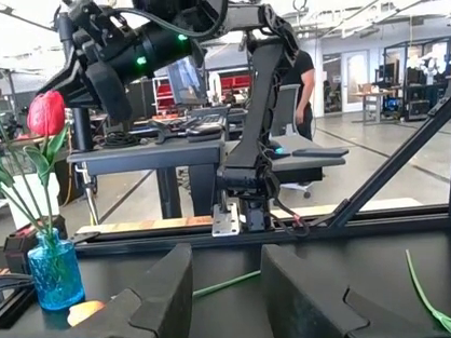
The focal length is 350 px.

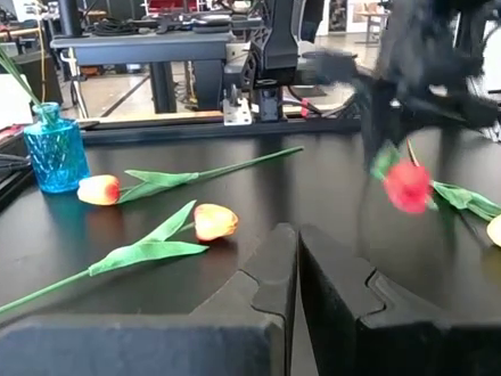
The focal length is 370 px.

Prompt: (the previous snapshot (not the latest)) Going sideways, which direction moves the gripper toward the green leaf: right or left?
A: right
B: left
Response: B

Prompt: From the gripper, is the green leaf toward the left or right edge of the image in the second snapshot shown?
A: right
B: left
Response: A

